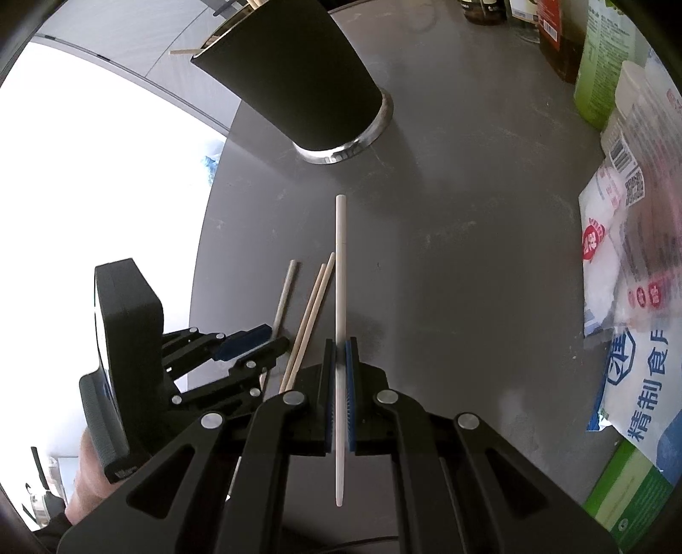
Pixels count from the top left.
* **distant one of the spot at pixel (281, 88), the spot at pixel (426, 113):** the spot at pixel (426, 113)
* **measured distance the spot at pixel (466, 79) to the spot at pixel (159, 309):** 31.0 cm
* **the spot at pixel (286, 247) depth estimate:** 24.8 cm
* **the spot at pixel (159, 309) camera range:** 9.1 cm
